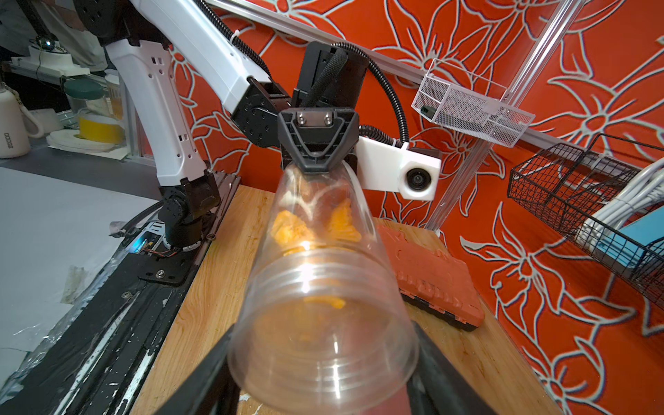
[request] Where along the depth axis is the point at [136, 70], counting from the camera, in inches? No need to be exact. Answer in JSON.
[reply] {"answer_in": 13}
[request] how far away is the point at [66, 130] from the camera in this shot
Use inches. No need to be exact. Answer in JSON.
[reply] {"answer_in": 25}
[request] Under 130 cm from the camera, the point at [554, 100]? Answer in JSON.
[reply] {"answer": true}
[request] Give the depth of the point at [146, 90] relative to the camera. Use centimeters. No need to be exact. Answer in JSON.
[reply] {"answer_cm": 34}
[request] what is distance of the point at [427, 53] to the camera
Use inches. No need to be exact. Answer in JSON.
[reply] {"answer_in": 25}
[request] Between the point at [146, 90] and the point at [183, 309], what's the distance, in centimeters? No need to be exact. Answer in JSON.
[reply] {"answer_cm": 32}
